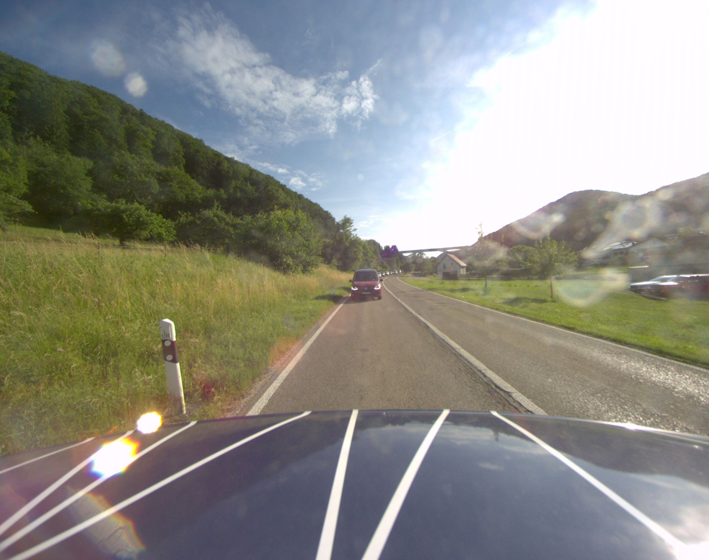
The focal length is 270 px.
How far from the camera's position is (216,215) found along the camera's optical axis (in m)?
37.2

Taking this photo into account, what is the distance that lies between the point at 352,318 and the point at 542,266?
593 inches

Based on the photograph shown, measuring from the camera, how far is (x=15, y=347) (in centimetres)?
378

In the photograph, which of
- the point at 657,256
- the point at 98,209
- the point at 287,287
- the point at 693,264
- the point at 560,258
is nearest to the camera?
the point at 287,287

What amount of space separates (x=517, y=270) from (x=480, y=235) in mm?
53087

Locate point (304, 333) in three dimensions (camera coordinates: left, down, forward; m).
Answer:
(1.40, 1.49, 7.48)

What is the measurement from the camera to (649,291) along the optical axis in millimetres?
21018

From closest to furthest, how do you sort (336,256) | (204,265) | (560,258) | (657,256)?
(204,265), (560,258), (657,256), (336,256)

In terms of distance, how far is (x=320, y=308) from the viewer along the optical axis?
11.8m

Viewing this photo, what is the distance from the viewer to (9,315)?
4459 millimetres

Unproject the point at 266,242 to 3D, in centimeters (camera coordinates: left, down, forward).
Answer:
(701, -296, 2131)

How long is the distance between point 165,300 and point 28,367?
354cm

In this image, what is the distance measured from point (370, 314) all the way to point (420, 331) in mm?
3451

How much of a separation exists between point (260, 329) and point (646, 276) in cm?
5297

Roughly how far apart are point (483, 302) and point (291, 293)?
406 inches

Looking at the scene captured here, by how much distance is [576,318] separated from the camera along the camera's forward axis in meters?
9.89

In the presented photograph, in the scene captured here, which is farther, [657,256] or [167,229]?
[657,256]

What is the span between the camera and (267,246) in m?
20.7

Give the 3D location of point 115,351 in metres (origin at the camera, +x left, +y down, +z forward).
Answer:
(3.75, 1.12, 4.27)

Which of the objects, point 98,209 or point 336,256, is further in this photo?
point 336,256

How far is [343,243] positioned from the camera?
60.0 metres

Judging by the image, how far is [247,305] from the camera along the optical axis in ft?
29.2

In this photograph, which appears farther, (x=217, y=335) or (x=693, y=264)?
(x=693, y=264)
